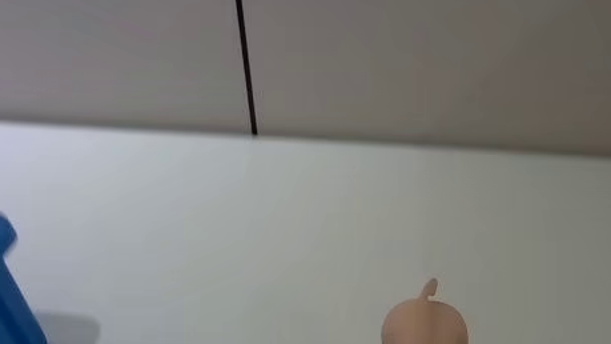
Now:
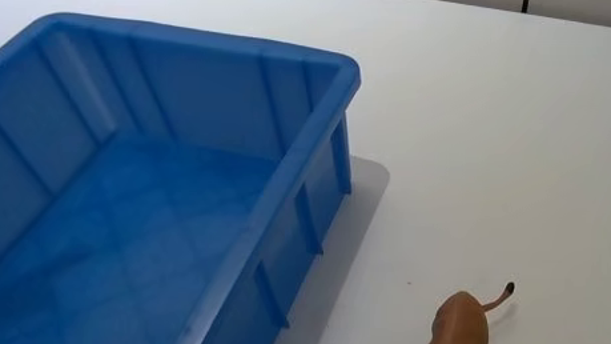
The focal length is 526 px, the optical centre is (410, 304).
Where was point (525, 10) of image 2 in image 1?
[255, 132]
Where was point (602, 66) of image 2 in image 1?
[331, 179]
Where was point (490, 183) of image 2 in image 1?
[218, 317]
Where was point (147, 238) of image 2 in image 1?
out of view
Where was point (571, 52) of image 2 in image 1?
[301, 170]
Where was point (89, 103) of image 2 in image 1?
out of view
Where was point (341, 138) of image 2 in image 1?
[4, 303]
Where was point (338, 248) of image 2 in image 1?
out of view
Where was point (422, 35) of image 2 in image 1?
[144, 169]
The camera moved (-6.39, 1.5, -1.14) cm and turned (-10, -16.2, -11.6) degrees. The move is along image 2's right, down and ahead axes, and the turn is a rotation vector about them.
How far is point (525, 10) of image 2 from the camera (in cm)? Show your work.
In image 1: (255, 132)
Lens distortion: small
With the camera's turn undone = (255, 132) rotated by (10, 16.2, 11.6) degrees = (450, 17)
Disparity in x = 450 - 525 = -75 px
Pixels from centre = 450 - 410 = 40 px
Depth = (focal length * move right - pixels from centre * move ahead) / disparity = (526 * (-6.39) - 40 * (-1.14)) / (-75) = (-3361.14 - (-45.6)) / (-75) = -3315.54 / (-75) = 44.2 cm
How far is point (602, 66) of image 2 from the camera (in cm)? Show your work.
In image 1: (331, 179)
Lens distortion: small
With the camera's turn undone = (331, 179) rotated by (10, 16.2, 11.6) degrees = (518, 77)
Disparity in x = 518 - 602 = -84 px
Pixels from centre = 518 - 410 = 108 px
Depth = (focal length * move right - pixels from centre * move ahead) / disparity = (526 * (-6.39) - 108 * (-1.14)) / (-84) = (-3361.14 - (-123.12)) / (-84) = -3238.02 / (-84) = 38.5 cm
